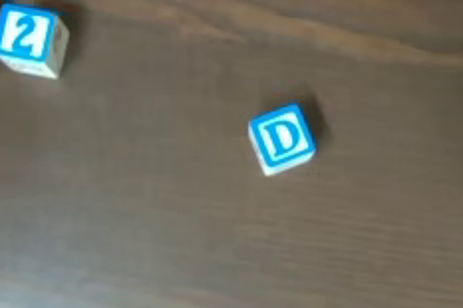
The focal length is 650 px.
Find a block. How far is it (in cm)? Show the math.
Pixel: (32, 36)
Endpoints: (24, 73), (37, 8)
Span in the image = sqrt((37 - 24)^2 + (73 - 8)^2) = 66 px
Actual span: about 3.6 cm
Depth = focal length * actual span / span in the image = 650 * 3.6 / 66 = 35.5 cm
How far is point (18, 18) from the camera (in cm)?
35.2
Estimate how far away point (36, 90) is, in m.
0.383
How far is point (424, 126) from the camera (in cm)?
40.2
